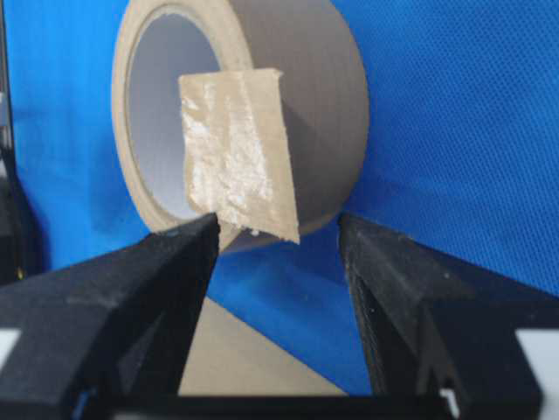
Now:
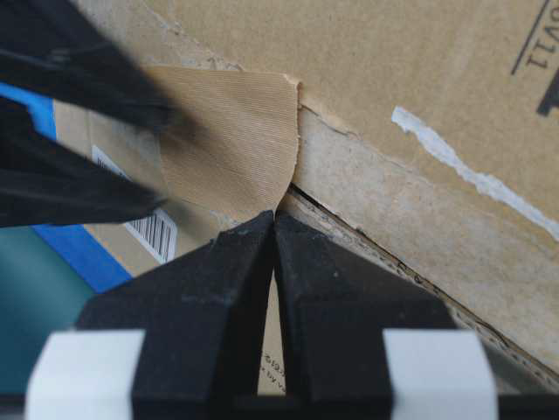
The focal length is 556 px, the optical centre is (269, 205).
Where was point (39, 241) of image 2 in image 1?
out of view
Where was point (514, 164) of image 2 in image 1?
out of view
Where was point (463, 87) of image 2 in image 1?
out of view
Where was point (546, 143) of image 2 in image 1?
out of view
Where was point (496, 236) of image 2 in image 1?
out of view
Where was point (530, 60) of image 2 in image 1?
out of view
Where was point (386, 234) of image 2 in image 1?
out of view
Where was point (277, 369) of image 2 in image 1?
out of view
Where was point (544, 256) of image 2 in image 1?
out of view
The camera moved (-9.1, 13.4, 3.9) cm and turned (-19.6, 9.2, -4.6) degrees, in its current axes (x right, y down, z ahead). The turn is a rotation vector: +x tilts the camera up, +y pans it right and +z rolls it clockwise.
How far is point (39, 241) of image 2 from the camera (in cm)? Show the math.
Match in image 1: out of view, so can't triangulate
Estimated depth ≈ 58.4 cm
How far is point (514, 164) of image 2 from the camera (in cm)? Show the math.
Match in image 1: out of view, so can't triangulate
Estimated depth ≈ 10.5 cm
